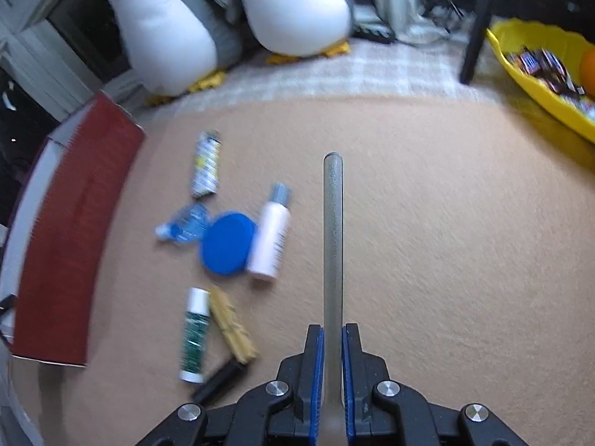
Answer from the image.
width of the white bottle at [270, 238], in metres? 0.022 metres
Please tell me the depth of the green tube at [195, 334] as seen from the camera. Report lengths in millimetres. 188 millimetres, roughly.
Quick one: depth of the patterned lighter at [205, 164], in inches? Looks like 9.6 inches.
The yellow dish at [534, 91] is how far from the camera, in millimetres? Roughly 172 millimetres.
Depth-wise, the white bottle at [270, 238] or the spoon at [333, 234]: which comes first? Pretty sure it's the spoon.
